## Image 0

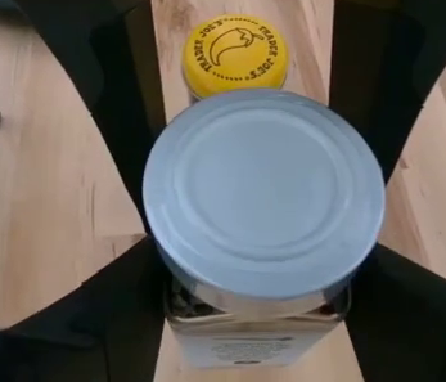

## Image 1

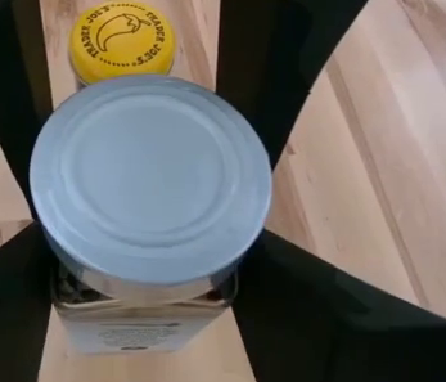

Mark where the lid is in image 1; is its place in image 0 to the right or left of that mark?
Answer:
Right
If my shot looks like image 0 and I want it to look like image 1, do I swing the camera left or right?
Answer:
Right
